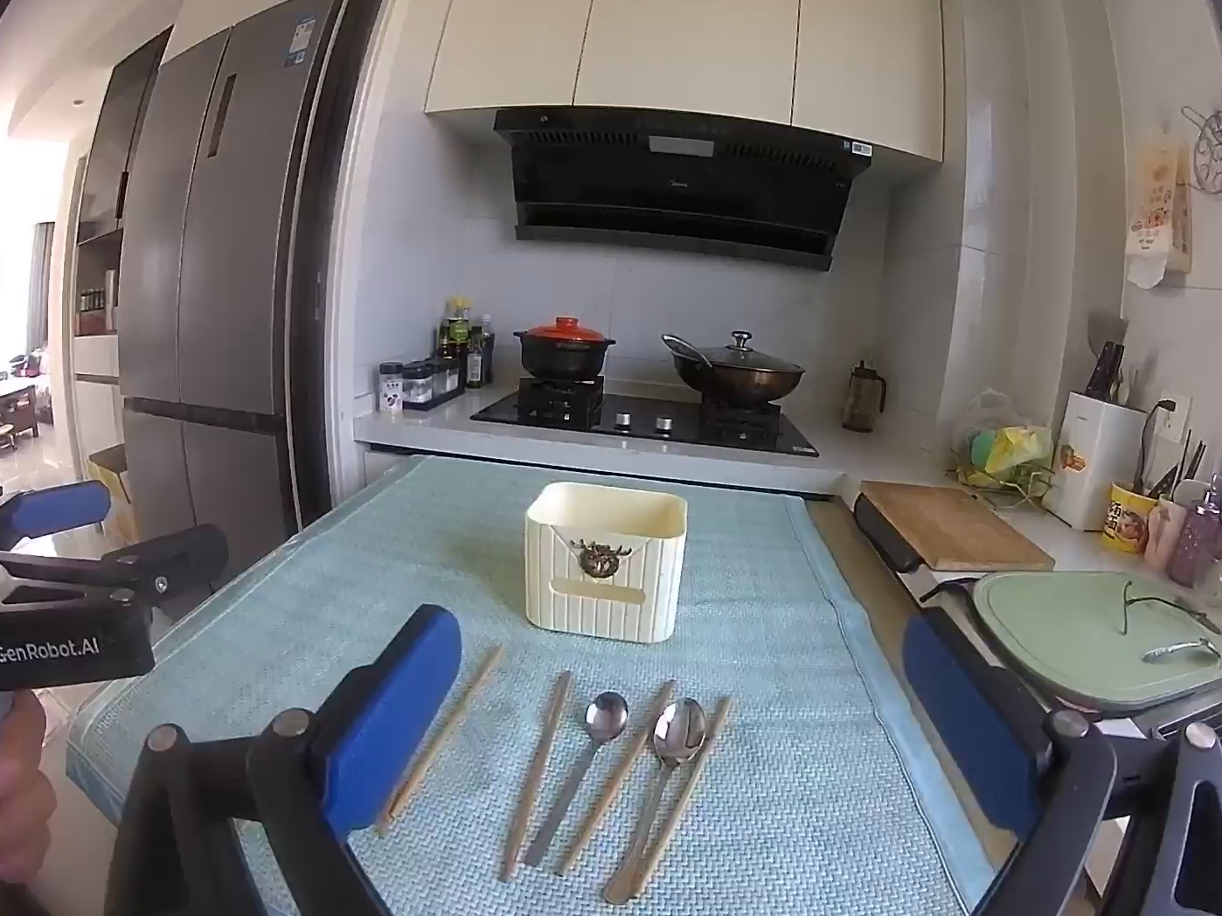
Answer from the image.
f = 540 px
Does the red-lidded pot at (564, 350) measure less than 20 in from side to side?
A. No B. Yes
B
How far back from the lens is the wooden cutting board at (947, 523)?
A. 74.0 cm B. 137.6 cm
A
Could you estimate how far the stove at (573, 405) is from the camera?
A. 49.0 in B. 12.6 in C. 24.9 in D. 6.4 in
A
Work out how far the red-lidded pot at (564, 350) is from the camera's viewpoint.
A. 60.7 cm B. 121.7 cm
B
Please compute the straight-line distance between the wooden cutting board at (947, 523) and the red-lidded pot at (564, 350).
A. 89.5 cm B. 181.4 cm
A
